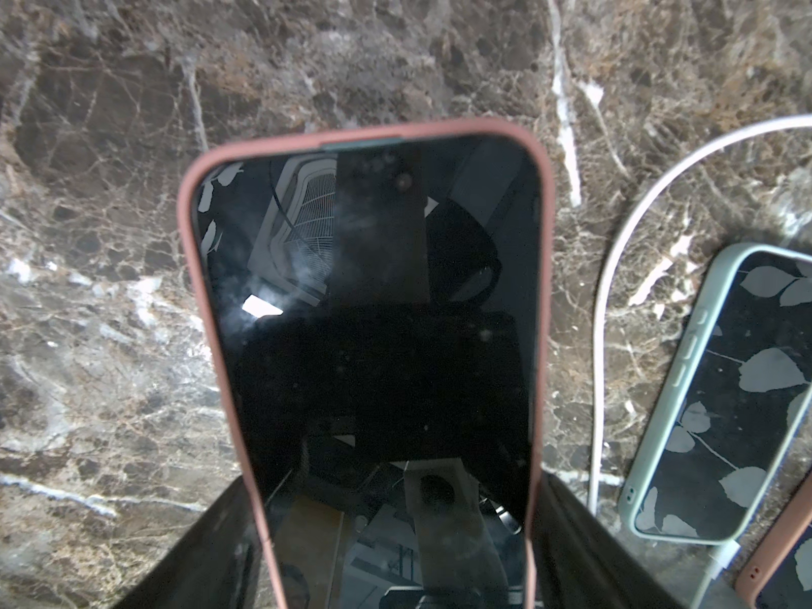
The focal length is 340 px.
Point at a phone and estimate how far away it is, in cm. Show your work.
Location: (772, 311)
Endpoints: (680, 541), (795, 252)
Apparent span = √((795 - 680)² + (541 - 252)²) = 311 px
Physical span ≈ 15.1 cm
Distance from the camera = focal length · physical span / apparent span = 340 · 15.1 / 311 = 16.5 cm
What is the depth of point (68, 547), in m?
0.153
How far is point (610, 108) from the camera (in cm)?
14.2
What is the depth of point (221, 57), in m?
0.121
